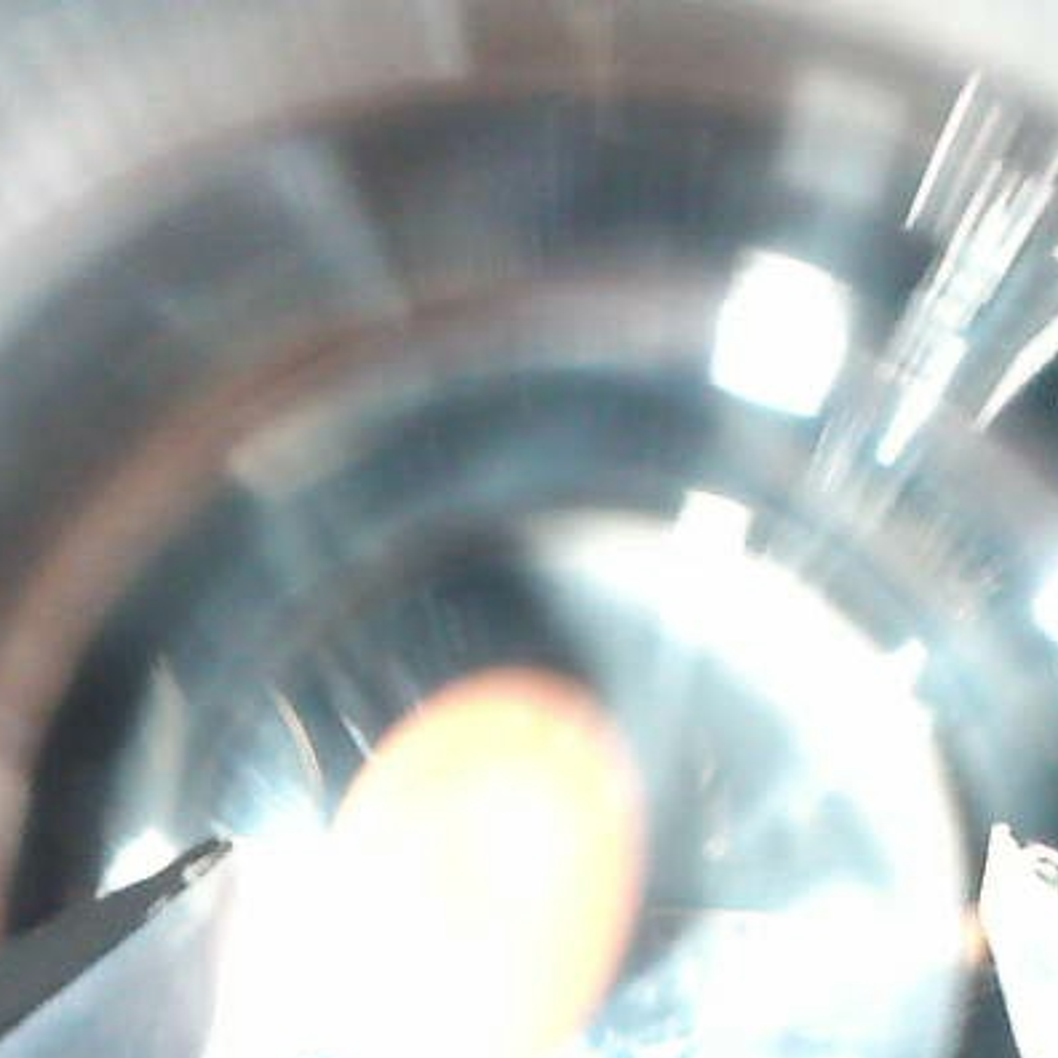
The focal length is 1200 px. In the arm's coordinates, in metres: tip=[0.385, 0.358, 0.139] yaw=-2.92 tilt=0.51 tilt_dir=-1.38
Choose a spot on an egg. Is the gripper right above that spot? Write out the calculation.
Egg: pixel (479, 896)
Spot straight below the gripper: (631, 874)
Gap right in the picture ≈ -0.028 m
Gap up in the picture ≈ -0.004 m
Picture right, in the arm's axes = (cos(yaw), sin(yaw)) = (cos(-2.92), sin(-2.92)) = (-0.976, -0.220)
Picture up, in the arm's axes = (-sin(yaw), cos(yaw)) = (0.220, -0.976)
Move = gap right * picture right + gap up * picture up = -0.028 * (-0.976, -0.220) + (-0.004) * (0.220, -0.976) = (0.026, 0.010) m
Target = tip + move = (0.385, 0.358) + (0.026, 0.010) = (0.411, 0.368) m
Distance to move = sqrt(0.026^2 + 0.010^2) = 0.028 m
Lined up (within 0.02 m)? 0.028 >= 0.02, so no
